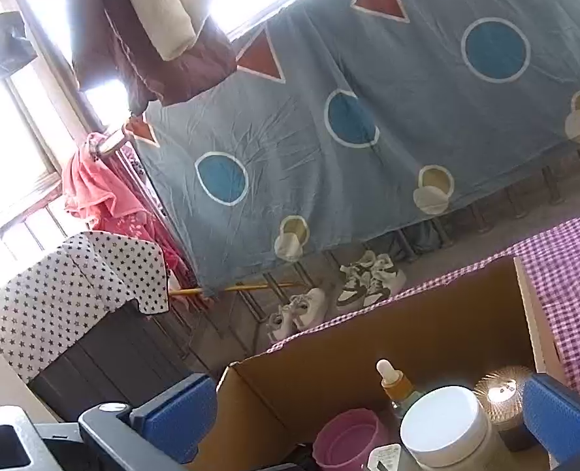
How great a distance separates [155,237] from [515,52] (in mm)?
1498

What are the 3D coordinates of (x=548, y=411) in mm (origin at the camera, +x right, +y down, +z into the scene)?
(59, 41, 96)

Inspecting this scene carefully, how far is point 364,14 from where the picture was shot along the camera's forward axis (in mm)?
1375

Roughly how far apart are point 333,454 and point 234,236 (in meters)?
1.472

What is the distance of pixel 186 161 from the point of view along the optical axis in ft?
5.837

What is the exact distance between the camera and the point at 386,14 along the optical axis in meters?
1.355

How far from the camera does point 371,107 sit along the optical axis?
149.2 cm

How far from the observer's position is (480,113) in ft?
4.574

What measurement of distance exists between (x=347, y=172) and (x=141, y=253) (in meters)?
0.714

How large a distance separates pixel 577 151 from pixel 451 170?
0.435m

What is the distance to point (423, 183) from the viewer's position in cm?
155.2

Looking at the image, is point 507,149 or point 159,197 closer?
point 507,149

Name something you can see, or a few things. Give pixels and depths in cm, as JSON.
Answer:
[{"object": "box", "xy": [441, 326], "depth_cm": 37.7}, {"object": "star-patterned covered crate", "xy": [75, 300], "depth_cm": 120.8}]

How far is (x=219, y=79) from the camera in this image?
1.324 meters

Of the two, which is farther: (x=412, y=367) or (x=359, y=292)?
(x=359, y=292)

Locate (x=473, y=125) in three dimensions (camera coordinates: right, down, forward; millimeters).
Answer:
(561, -348, 1416)

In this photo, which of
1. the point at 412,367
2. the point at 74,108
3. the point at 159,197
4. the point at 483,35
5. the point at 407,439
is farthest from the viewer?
the point at 74,108

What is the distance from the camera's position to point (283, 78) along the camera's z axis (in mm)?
1541
